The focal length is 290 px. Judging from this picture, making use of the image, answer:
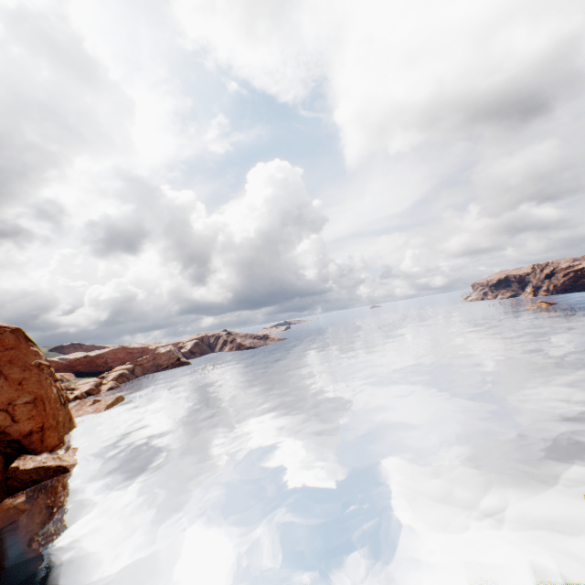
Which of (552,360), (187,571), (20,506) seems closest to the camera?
(187,571)

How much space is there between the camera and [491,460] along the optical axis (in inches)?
855

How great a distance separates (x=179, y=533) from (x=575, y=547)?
22.4 metres

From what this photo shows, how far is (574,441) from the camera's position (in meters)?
22.0

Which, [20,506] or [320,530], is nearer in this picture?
[320,530]

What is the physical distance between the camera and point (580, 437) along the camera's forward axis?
22500mm

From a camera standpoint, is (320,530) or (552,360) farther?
(552,360)

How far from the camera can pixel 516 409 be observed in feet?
94.5

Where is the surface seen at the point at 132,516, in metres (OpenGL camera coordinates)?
(-12.46, -17.43, -22.72)

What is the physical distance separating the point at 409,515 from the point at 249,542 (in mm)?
9972

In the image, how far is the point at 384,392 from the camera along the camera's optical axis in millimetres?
41000

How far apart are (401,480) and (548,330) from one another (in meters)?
61.4

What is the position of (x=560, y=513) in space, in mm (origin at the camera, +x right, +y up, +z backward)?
(14718, -12110, -16047)

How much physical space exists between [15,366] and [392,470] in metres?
50.4

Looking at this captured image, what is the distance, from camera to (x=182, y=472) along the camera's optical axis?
28.5 meters

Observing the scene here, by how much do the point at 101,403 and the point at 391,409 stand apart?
204ft

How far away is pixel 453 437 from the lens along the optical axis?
25.8 meters

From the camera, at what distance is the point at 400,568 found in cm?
1448

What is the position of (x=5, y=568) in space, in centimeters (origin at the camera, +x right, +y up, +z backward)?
(-1912, -1839, -1952)

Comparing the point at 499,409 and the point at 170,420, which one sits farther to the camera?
the point at 170,420

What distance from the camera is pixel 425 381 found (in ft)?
140

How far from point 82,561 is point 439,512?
22.8m

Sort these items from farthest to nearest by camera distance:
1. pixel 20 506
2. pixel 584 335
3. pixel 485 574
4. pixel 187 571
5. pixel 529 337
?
pixel 529 337 > pixel 584 335 > pixel 20 506 > pixel 187 571 > pixel 485 574
